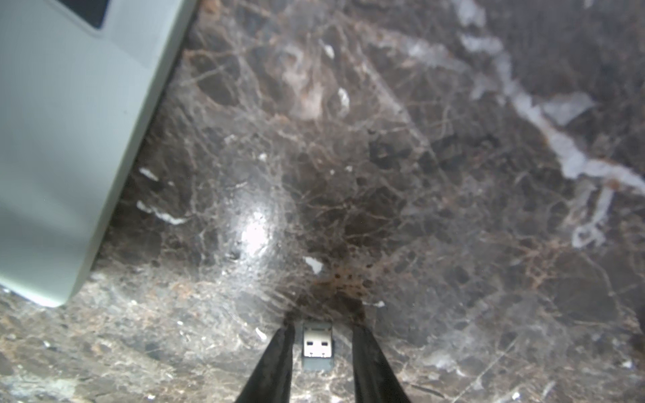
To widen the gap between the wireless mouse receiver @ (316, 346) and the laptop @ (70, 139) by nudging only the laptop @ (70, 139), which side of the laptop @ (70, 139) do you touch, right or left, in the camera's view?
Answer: right
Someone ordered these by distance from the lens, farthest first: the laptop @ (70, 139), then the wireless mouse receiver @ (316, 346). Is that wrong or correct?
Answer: wrong
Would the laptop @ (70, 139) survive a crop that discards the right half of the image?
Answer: yes
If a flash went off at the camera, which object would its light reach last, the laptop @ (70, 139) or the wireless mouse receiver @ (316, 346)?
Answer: the wireless mouse receiver
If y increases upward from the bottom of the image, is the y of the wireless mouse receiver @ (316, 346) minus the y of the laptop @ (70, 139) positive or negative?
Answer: negative
